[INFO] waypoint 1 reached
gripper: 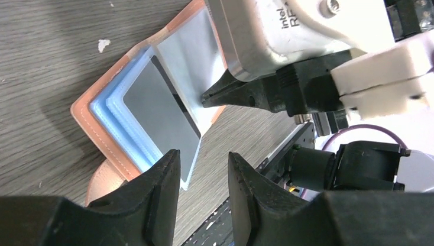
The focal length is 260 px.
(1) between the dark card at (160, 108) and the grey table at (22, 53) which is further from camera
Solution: dark card
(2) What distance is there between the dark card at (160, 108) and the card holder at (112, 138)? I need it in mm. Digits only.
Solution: 41
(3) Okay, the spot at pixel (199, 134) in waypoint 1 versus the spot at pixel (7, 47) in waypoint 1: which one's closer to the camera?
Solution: spot at pixel (7, 47) in waypoint 1
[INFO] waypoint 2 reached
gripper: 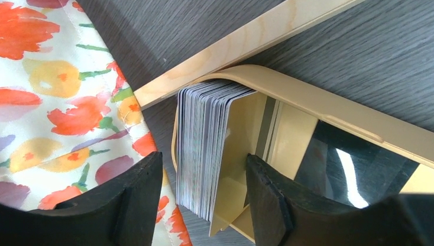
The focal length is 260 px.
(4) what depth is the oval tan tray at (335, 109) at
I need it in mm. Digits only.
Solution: 127
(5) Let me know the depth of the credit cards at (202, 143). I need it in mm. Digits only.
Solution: 138
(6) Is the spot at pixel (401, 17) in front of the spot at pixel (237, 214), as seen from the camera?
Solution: Yes
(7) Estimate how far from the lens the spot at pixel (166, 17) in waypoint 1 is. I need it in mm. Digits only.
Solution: 202
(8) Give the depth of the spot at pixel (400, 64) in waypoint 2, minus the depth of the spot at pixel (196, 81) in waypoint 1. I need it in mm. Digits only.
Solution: -91
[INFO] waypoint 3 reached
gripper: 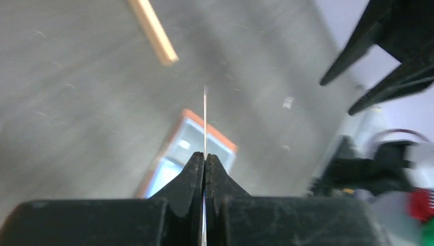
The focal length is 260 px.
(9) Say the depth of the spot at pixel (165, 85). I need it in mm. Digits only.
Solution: 353
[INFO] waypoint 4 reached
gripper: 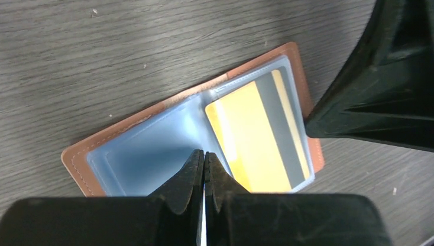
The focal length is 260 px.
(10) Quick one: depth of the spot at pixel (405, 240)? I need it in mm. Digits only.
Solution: 293
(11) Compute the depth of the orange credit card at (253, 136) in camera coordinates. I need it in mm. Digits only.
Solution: 170
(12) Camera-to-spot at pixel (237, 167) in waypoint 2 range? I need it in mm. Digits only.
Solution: 152
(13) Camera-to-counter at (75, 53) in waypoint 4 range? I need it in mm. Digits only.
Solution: 124
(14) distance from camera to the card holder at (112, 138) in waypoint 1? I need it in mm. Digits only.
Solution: 155
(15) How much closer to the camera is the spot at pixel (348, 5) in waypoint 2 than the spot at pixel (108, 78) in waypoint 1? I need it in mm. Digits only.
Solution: 57
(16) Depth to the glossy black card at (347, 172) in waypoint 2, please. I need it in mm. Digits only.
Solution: 159
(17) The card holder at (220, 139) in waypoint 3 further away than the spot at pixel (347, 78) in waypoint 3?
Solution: No
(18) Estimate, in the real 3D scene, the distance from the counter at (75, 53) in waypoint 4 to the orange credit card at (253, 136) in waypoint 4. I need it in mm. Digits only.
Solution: 114
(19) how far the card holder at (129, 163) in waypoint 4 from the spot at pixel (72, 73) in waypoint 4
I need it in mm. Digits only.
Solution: 56
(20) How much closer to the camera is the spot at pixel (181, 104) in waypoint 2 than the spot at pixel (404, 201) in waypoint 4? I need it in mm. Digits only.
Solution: 138
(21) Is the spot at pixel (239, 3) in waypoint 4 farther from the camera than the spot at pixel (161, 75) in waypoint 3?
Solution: No
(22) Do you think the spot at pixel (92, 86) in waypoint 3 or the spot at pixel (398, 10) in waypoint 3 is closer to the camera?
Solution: spot at pixel (398, 10) in waypoint 3
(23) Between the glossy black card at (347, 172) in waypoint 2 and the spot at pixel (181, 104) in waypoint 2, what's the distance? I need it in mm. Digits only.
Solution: 109
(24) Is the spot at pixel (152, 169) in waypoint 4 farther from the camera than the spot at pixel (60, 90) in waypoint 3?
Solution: No
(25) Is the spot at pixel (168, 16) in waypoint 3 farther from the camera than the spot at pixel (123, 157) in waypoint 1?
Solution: Yes
